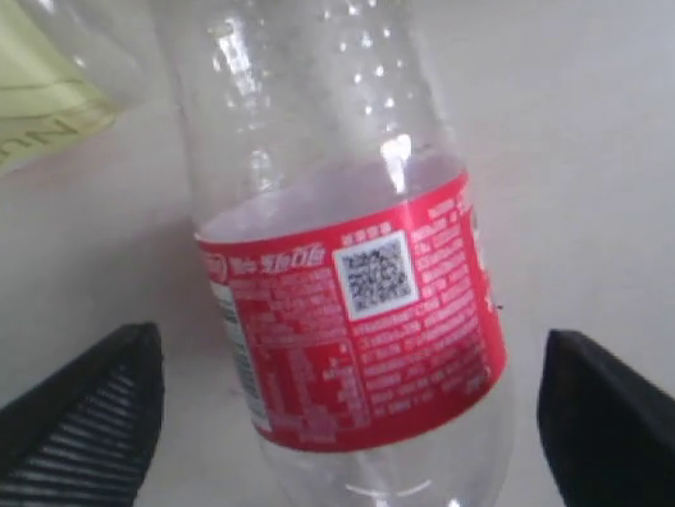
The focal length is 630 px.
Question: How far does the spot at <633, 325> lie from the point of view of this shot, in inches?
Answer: about 7.8in

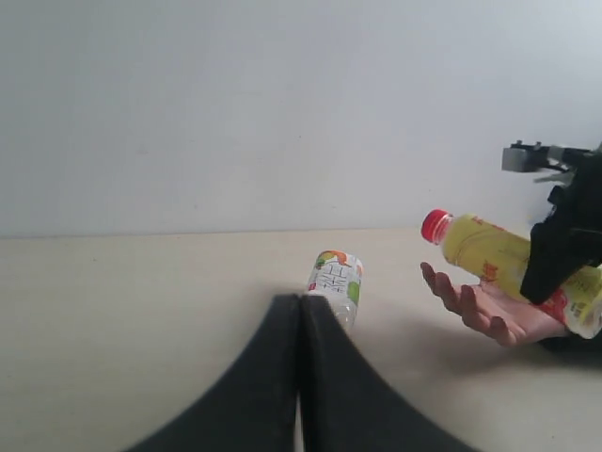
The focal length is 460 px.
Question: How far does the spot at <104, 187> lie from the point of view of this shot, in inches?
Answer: about 24.3in

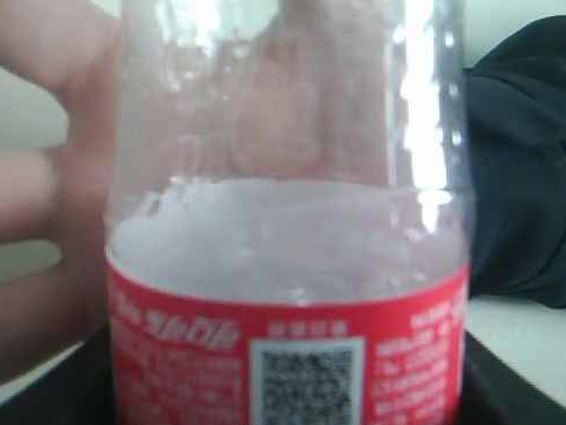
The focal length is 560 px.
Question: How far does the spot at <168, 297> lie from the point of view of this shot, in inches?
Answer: about 2.8in

